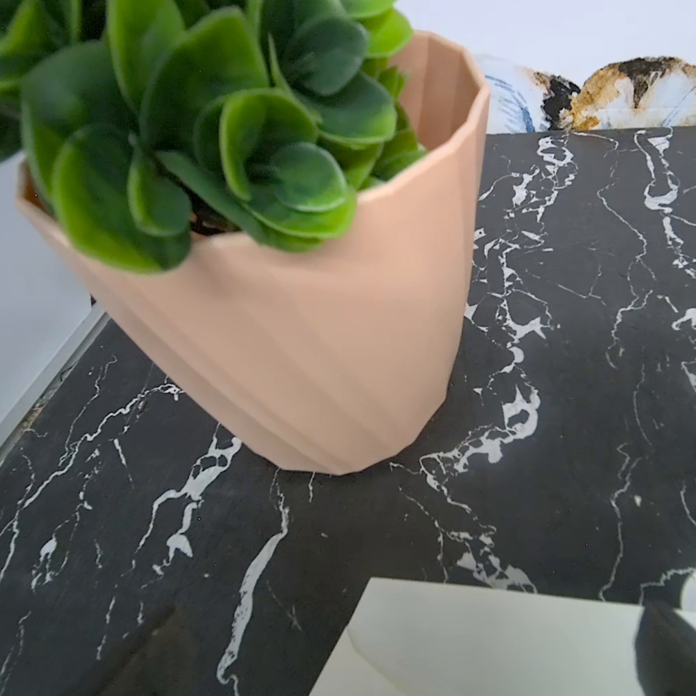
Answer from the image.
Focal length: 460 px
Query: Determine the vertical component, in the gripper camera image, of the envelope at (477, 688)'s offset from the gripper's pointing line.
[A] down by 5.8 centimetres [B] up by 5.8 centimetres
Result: A
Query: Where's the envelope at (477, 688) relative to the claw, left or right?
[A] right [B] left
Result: A
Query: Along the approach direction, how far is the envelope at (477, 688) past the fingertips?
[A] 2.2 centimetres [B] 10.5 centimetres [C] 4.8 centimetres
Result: A
